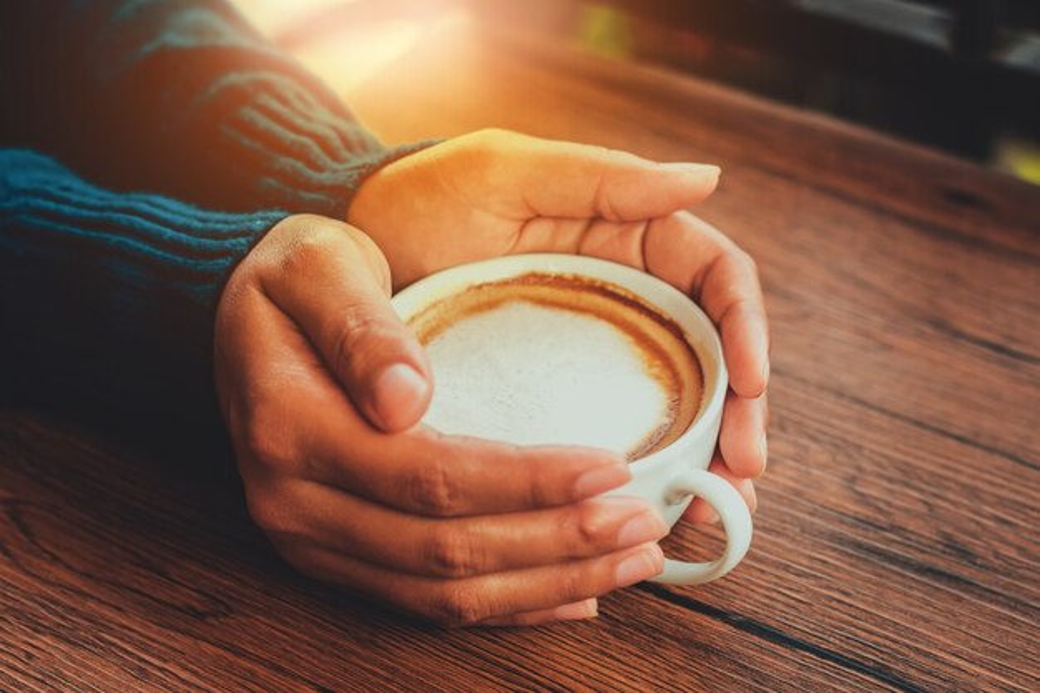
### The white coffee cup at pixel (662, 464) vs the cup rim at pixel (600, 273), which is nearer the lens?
The white coffee cup at pixel (662, 464) and the cup rim at pixel (600, 273) differ in depth, and the closer of them is the white coffee cup.

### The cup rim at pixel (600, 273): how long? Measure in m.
Judging from the image, the cup rim at pixel (600, 273) is about 0.094 metres long.

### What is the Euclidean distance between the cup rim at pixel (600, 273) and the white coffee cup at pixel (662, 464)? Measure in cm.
distance from the cup rim at pixel (600, 273) to the white coffee cup at pixel (662, 464) is roughly 10.6 centimetres

